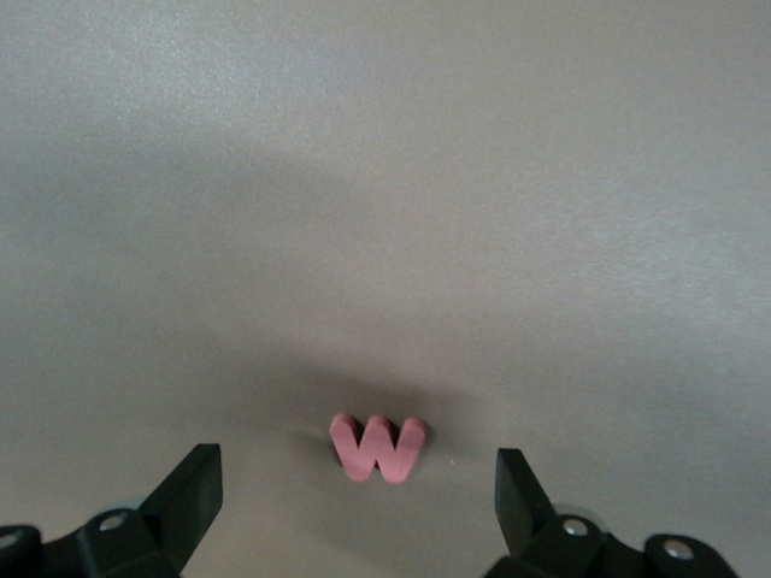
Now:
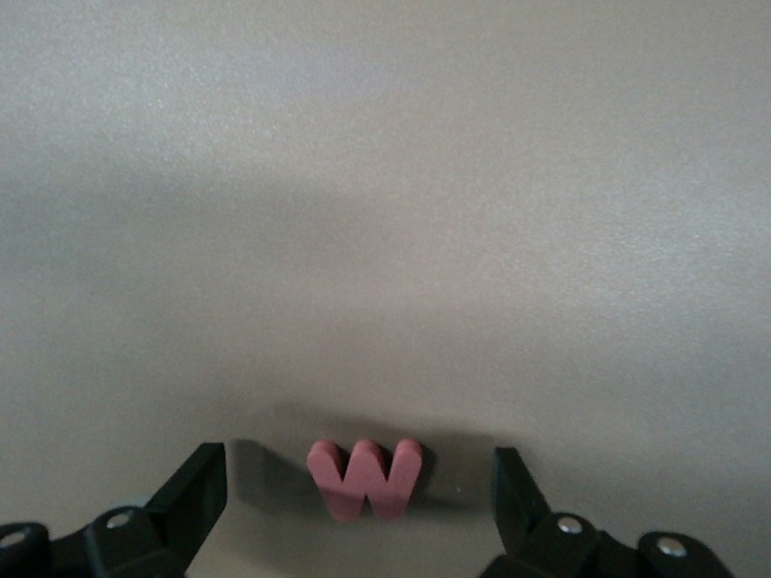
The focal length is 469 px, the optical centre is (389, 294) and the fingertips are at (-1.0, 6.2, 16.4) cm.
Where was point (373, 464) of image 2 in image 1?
[384, 435]
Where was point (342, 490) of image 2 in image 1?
[357, 456]
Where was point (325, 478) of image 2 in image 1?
[344, 445]
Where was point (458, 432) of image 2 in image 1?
[458, 414]
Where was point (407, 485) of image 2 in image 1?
[412, 455]
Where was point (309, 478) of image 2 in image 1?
[328, 443]
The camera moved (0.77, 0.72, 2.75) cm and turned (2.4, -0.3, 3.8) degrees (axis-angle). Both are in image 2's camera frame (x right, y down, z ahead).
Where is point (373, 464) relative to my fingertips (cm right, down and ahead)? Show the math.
In image 1: (384, 435)
Lens distortion: small
Corrected for the turn = (384, 435) rotated by (-2.4, 0.3, -3.8) degrees = (397, 457)
Shift in x = 397 - 373 = 24 px
Pixels from centre = 397 - 389 = 8 px
Depth = (focal length × move right - pixels from centre × move ahead) / shift = (469 × 0.77 - 8 × 2.75) / 24 = (361.13 - 22) / 24 = 339.13 / 24 = 14.1 cm
Right of the camera = (x - centre x) × depth / focal length = (373 - 389) × 14.1 / 469 = -0.5 cm
Down from the camera = (y - centre y) × depth / focal length = (464 - 294) × 14.1 / 469 = 5.1 cm
Offset = (right, down, depth) - fingertips = (-0.5, 5.1, 14.1) - (-1.0, 6.2, 16.4) = (0.5, -1.1, -2.3) cm
Would closing now pinch that exact spot? maybe
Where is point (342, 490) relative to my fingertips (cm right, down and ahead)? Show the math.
In image 1: (357, 456)
Lens distortion: small
Corrected for the turn = (357, 456) rotated by (-2.4, 0.3, -3.8) degrees = (371, 480)
Shift in x = 371 - 342 = 29 px
Pixels from centre = 371 - 389 = -18 px
Depth = (focal length × move right - pixels from centre × move ahead) / shift = (469 × 0.77 - (-18) × 2.75) / 29 = (361.13 - (-49.5)) / 29 = 410.63 / 29 = 14.2 cm
Right of the camera = (x - centre x) × depth / focal length = (342 - 389) × 14.2 / 469 = -1.4 cm
Down from the camera = (y - centre y) × depth / focal length = (490 - 294) × 14.2 / 469 = 5.9 cm
Offset = (right, down, depth) - fingertips = (-1.4, 5.9, 14.2) - (-1.0, 6.2, 16.4) = (-0.4, -0.3, -2.2) cm
Would closing now pinch that exact spot? yes
